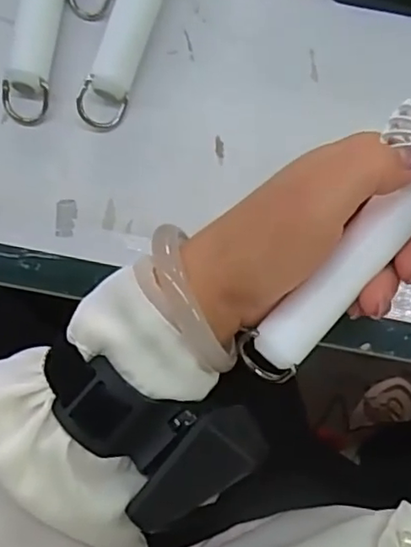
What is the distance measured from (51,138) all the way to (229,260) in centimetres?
19.8

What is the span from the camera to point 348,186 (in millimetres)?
226

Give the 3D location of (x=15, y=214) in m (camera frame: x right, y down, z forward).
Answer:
(-0.117, -0.036, 0.390)

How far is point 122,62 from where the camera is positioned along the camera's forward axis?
1.247 feet

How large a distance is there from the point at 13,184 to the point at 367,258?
23.6cm

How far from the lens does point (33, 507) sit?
0.260 meters

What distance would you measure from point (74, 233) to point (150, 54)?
0.121m

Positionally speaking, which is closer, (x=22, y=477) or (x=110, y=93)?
(x=22, y=477)

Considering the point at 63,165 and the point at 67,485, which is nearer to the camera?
the point at 67,485

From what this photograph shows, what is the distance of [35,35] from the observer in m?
0.388

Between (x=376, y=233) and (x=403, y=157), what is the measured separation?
0.037 m

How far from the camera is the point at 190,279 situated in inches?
9.84

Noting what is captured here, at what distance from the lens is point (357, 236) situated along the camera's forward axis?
0.842 ft

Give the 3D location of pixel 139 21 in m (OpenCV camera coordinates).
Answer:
(-0.039, -0.154, 0.382)

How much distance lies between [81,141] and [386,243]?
0.693 ft

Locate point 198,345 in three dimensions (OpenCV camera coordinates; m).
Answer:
(-0.003, 0.031, 0.253)

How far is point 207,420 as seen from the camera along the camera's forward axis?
0.836 ft

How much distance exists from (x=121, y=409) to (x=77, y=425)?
21 millimetres

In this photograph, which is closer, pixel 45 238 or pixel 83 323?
pixel 83 323

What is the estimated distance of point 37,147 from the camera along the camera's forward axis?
39.1cm

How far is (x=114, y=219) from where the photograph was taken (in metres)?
0.379
